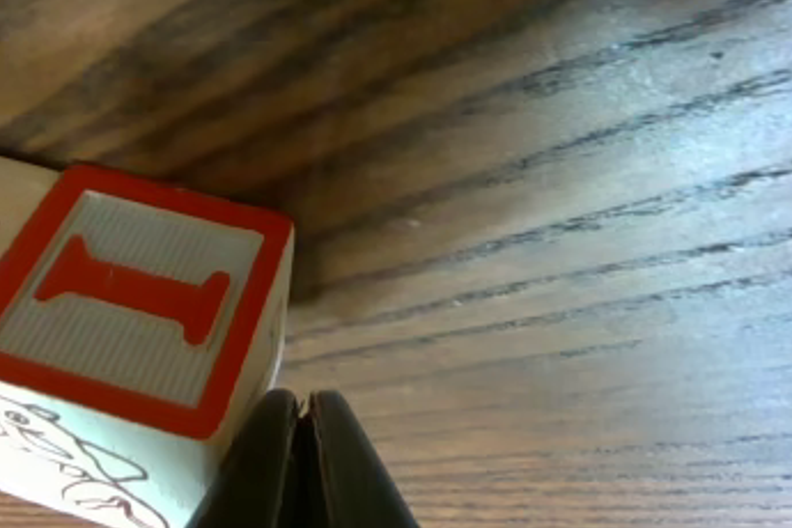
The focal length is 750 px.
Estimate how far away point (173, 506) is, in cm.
8.1
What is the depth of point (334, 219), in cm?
9.0
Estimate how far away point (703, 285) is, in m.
0.084
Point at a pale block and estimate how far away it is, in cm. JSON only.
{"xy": [106, 366], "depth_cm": 7.4}
